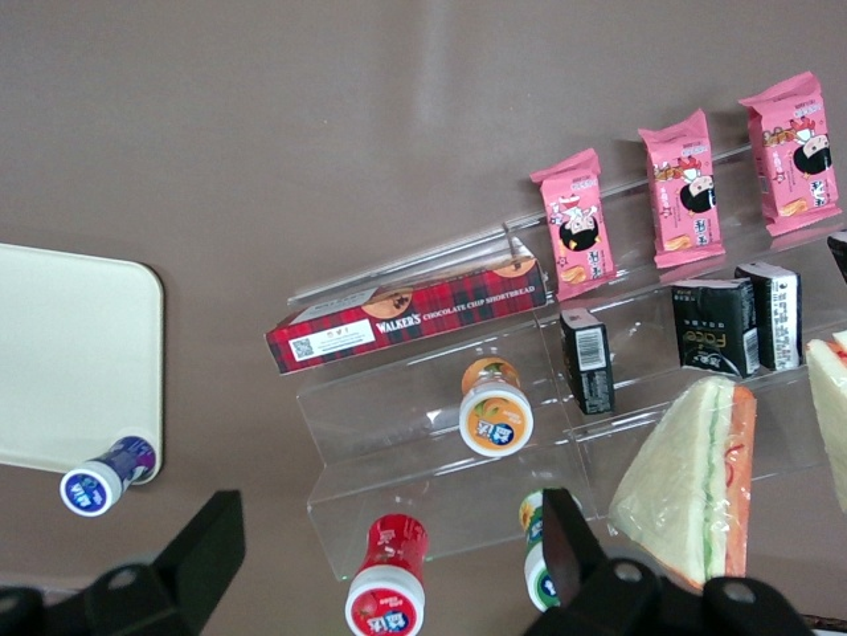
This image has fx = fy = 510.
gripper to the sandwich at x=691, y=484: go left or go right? Confirmed: right.
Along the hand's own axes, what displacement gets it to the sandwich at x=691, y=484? You'd move 0.180 m to the right, 0.077 m down and 0.168 m forward.
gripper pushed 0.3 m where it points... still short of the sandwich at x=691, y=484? Nope
